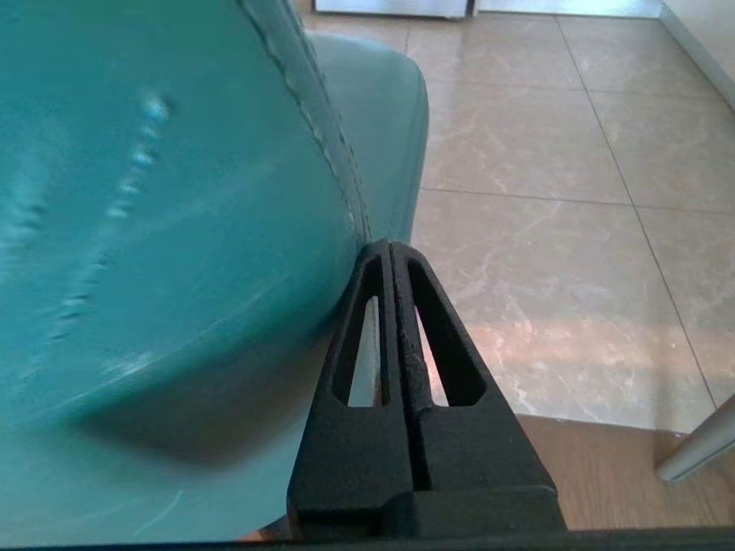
Prompt: please estimate depth for the surface at (x=467, y=23)
In centimetres, please. Round it. Don't use digits.
Response: One hundred eighty-seven centimetres.

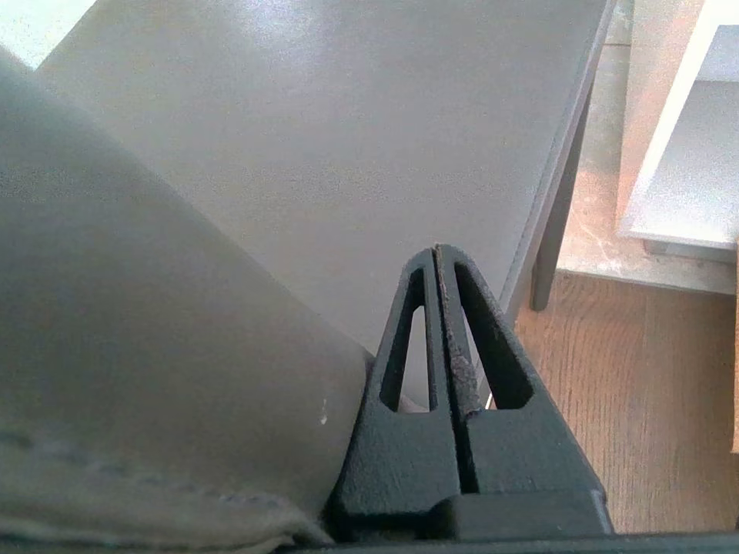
Prompt: please estimate depth for the surface at (x=686, y=378)
In centimetres, please. Round it. Don't use digits.
Response: Sixty-five centimetres.

